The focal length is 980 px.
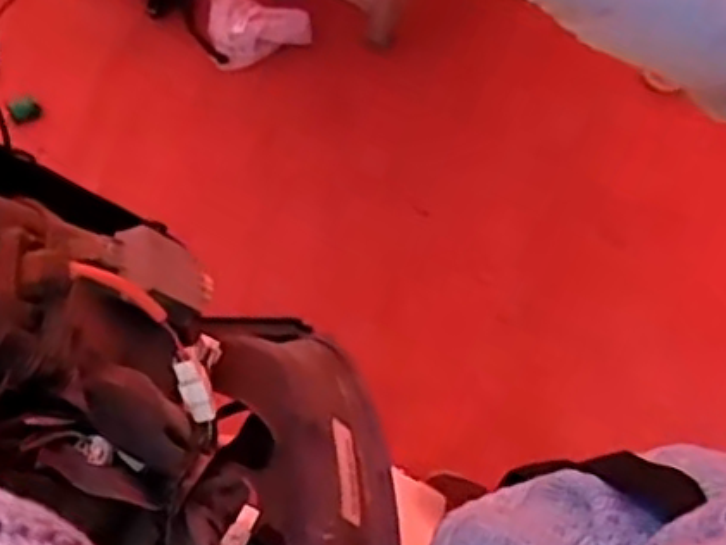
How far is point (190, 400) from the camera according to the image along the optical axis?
58.4 centimetres

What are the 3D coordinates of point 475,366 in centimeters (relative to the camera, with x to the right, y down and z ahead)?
(16.3, 14.1, 148.5)

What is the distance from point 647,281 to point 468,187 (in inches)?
11.16

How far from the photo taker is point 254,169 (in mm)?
1549

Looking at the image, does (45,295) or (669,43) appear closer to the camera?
(669,43)

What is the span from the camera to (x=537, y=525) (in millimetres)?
449

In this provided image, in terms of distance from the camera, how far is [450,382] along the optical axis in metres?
1.484

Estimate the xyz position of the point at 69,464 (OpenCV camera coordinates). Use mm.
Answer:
(-162, 107, 524)

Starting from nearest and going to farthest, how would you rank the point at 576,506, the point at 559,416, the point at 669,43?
the point at 669,43
the point at 576,506
the point at 559,416

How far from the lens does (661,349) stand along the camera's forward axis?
56.26 inches

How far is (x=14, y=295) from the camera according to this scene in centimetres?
51.8

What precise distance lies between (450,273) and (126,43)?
2.119 feet

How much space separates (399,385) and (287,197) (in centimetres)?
33.8

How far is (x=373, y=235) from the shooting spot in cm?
152.0

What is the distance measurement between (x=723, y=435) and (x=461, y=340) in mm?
378

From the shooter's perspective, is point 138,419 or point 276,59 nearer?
point 138,419

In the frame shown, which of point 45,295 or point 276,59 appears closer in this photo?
point 45,295

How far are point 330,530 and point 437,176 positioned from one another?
0.854 meters

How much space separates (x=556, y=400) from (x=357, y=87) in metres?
0.549

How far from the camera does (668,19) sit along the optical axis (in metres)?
0.313

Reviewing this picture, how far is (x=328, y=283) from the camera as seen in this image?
5.001 ft

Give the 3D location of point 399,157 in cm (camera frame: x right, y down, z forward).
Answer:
(5.1, -17.1, 151.0)

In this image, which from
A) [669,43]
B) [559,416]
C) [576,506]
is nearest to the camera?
[669,43]
